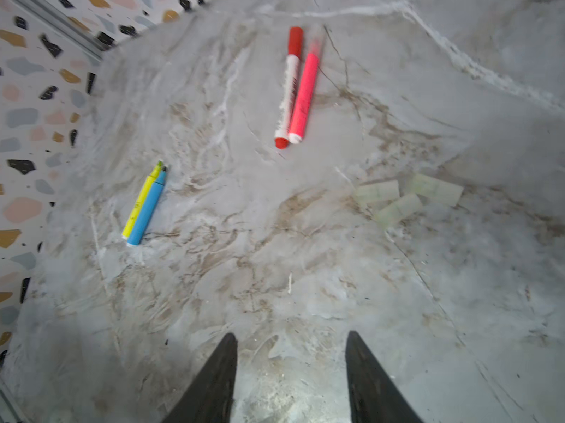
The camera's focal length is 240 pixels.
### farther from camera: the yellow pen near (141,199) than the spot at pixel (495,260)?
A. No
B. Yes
B.

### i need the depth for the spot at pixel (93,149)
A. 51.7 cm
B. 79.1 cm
A.

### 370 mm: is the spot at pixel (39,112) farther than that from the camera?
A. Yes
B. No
A.

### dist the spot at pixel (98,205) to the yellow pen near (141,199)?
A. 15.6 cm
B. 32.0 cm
A.

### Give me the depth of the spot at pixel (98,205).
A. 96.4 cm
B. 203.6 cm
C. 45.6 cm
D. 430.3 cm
C.

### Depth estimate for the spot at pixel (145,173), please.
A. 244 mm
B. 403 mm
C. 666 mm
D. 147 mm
B.

